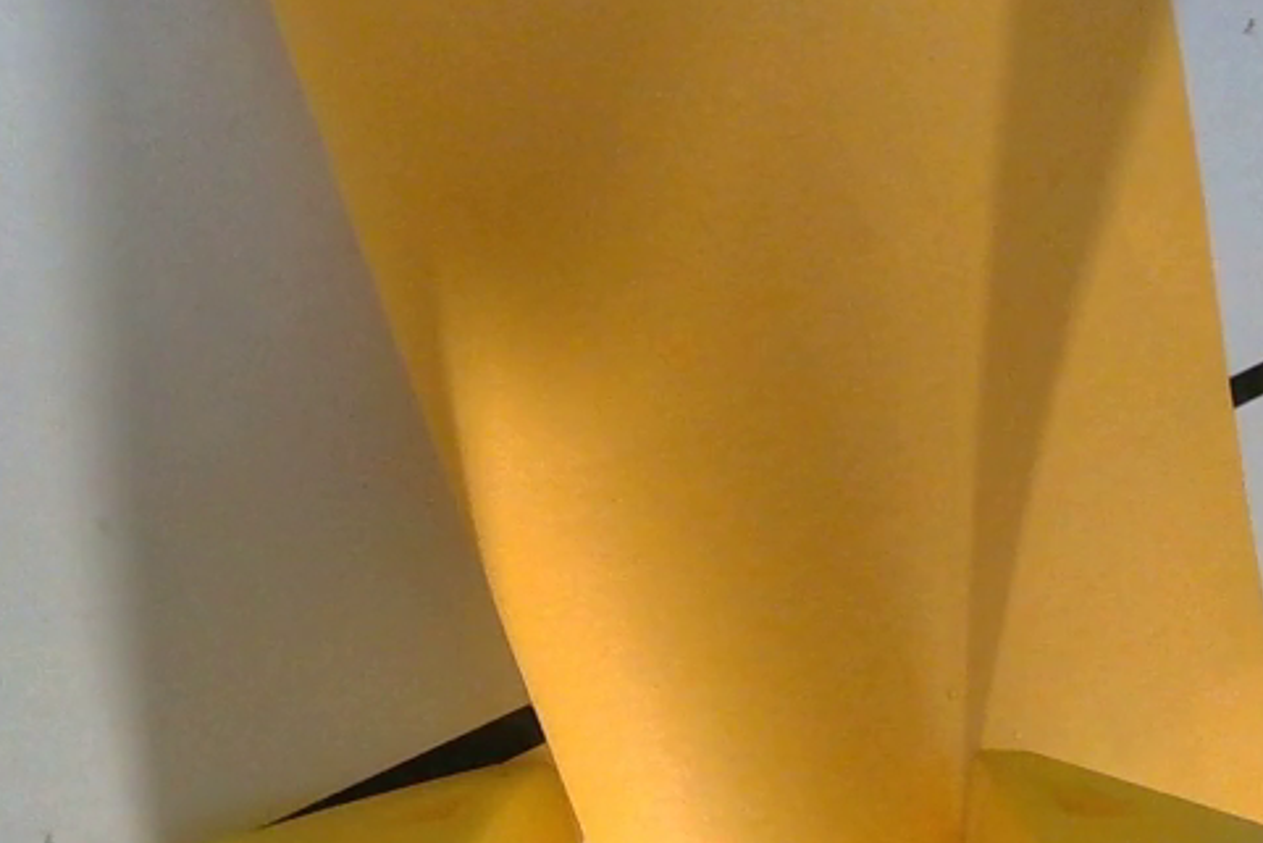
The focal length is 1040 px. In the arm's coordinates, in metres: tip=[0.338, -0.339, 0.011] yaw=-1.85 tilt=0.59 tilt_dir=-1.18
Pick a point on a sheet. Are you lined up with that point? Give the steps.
Sheet: pixel (765, 311)
Spot straight below the gripper: (748, 799)
Error right in the picture ≈ 0.001 m
Error up in the picture ≈ 0.044 m
Picture right, in the arm's axes = (cos(yaw), sin(yaw)) = (cos(-1.85), sin(-1.85)) = (-0.276, -0.961)
Picture up, in the arm's axes = (-sin(yaw), cos(yaw)) = (0.961, -0.276)
Move = error right × picture right + error up × picture up = 0.001 × (-0.276, -0.961) + 0.044 × (0.961, -0.276) = (0.042, -0.013) m
Target = tip + move = (0.338, -0.339) + (0.042, -0.013) = (0.380, -0.352) m
Length of the move = √(0.042² + (-0.013)²) = 0.044 m
Lined up (within 0.02 m)? 0.044 ≥ 0.02, so no
